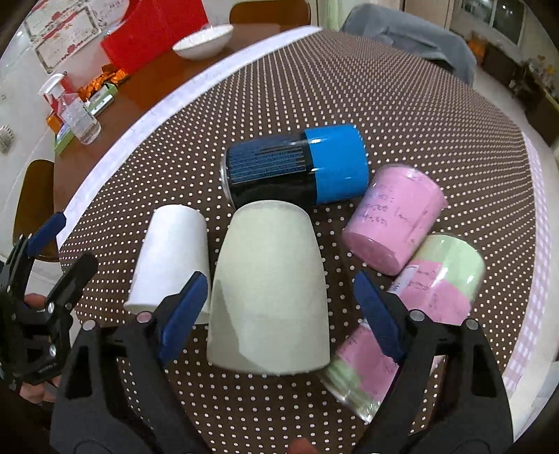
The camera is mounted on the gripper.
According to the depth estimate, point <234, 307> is 4 inches from the camera.
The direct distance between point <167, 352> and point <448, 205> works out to 11 inches.
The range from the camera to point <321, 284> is 5 inches.
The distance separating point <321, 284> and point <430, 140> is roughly 10 inches.
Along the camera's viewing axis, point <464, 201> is 7 inches out.
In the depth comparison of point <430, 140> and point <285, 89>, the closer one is point <430, 140>.
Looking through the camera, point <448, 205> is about 7 inches away.
